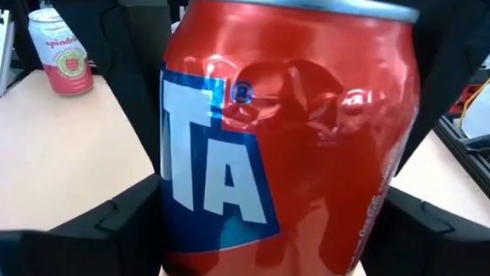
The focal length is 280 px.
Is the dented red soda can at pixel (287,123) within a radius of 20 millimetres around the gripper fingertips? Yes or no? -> No
